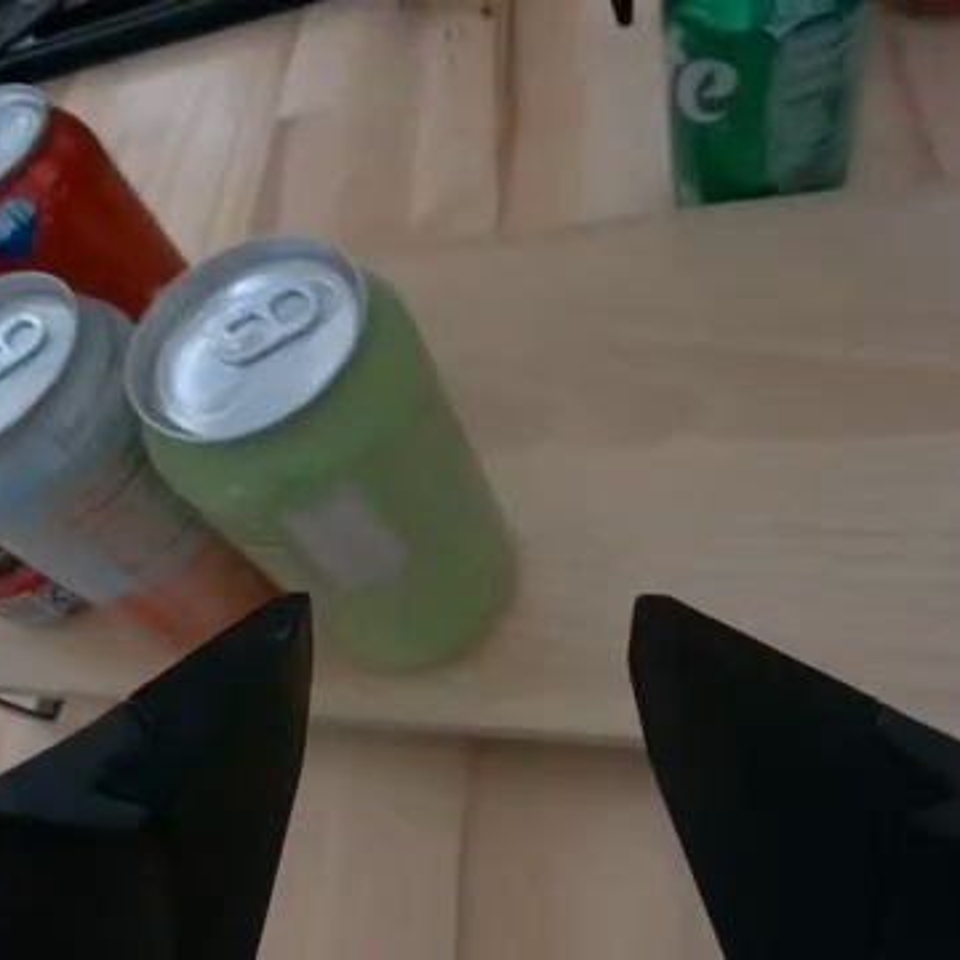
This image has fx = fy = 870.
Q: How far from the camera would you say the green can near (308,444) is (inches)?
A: 6.6 inches
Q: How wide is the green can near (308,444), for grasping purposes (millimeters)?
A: 57 millimeters
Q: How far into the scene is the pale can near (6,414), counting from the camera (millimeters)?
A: 184 millimeters
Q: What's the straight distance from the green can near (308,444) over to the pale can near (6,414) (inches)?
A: 2.7 inches
